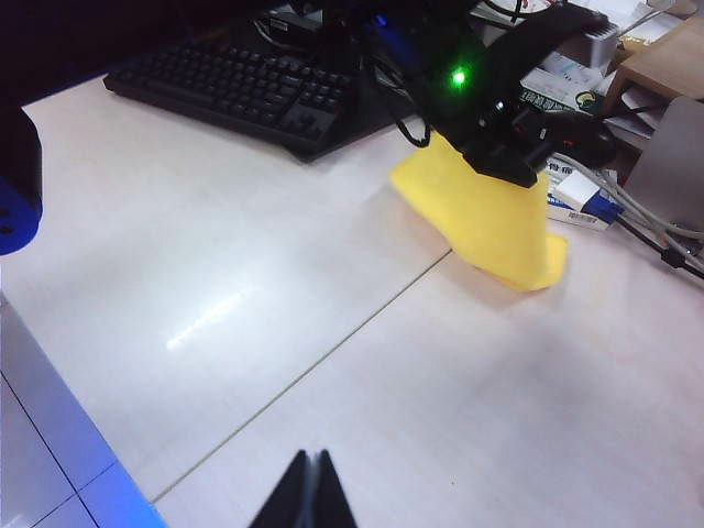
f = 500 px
Query: Any idea how far the spot at (549, 405) is from the spot at (243, 113)?
[a] 35.6 centimeters
[b] 51.9 centimeters
Result: [b]
Query: The spot at (79, 22) is how far from the camera?
[a] 24.0 centimeters
[b] 13.6 centimeters
Result: [a]
Query: Tell me which of the spot at (158, 507) and the spot at (565, 94) sits nearer to the lens.
[a] the spot at (158, 507)
[b] the spot at (565, 94)
Result: [a]
Query: Could you tell me how far apart the spot at (565, 94) and the spot at (79, 22) really are?
[a] 34.6 centimeters
[b] 61.7 centimeters
Result: [b]
Query: closer one? the spot at (243, 113) / the spot at (549, 405)
[a] the spot at (243, 113)
[b] the spot at (549, 405)
Result: [b]
